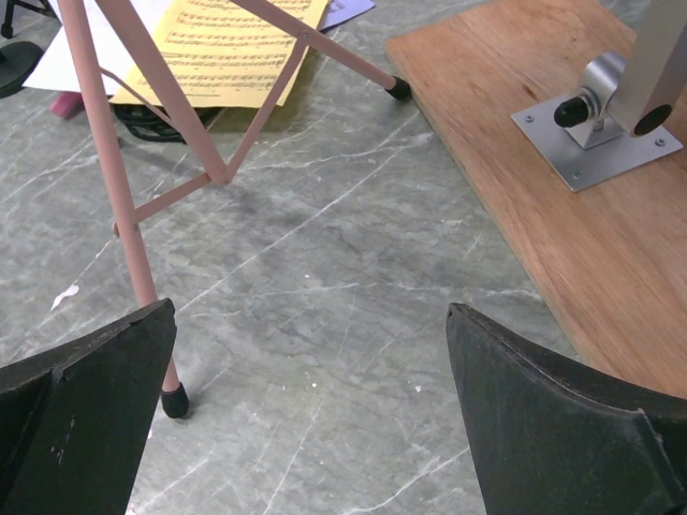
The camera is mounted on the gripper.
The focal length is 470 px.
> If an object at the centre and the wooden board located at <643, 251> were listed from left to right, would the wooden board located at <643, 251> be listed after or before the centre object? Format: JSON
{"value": "after"}
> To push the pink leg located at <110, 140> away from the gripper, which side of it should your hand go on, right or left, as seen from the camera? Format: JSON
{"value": "right"}
